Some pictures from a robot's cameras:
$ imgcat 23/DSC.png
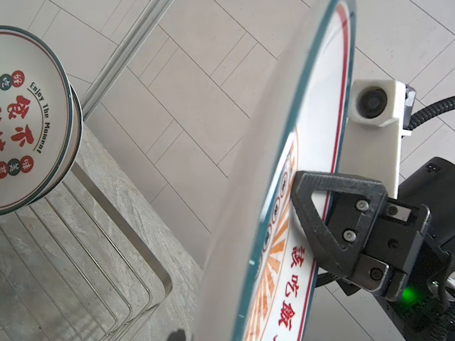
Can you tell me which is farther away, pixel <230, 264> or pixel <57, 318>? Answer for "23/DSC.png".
pixel <57, 318>
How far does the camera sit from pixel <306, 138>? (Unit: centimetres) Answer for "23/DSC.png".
18.6 centimeters
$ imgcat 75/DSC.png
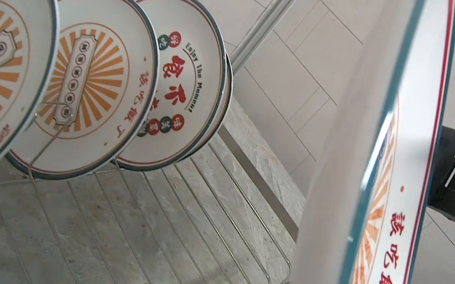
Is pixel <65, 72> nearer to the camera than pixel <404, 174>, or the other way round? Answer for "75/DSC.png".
pixel <404, 174>
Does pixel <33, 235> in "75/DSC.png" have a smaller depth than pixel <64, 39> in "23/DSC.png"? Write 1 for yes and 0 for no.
1
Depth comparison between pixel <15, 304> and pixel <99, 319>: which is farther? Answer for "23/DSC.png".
pixel <99, 319>
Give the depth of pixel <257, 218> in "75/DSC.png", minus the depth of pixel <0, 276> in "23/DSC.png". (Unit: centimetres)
24.7 centimeters
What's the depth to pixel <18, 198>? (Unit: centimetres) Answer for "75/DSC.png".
35.4 centimeters
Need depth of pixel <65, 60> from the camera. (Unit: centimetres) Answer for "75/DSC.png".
36.7 centimeters
